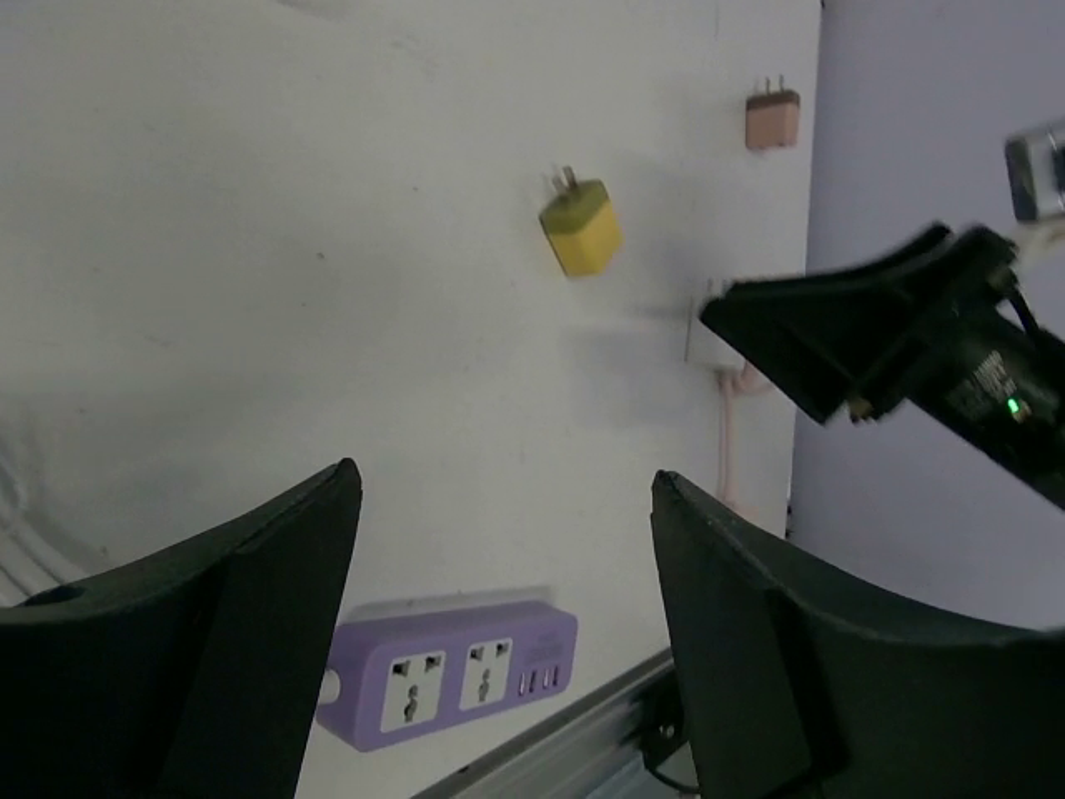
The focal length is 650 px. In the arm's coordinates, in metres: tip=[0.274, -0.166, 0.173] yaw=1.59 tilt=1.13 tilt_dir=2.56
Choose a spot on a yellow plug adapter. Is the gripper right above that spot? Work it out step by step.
Yellow plug adapter: pixel (583, 228)
Going straight down, the gripper lands at: (201, 434)
Offset right in the picture ≈ 0.204 m
Offset up in the picture ≈ 0.111 m
Picture right, in the arm's axes = (cos(yaw), sin(yaw)) = (cos(1.59), sin(1.59)) = (-0.019, 1.000)
Picture up, in the arm's axes = (-sin(yaw), cos(yaw)) = (-1.000, -0.019)
Move = offset right × picture right + offset up × picture up = 0.204 × (-0.019, 1.000) + 0.111 × (-1.000, -0.019) = (-0.115, 0.202) m
Target = tip + move = (0.274, -0.166) + (-0.115, 0.202) = (0.159, 0.036) m
Distance to move = √((-0.115)² + 0.202²) = 0.232 m
Lined up (within 0.02 m)? 0.232 ≥ 0.02, so no
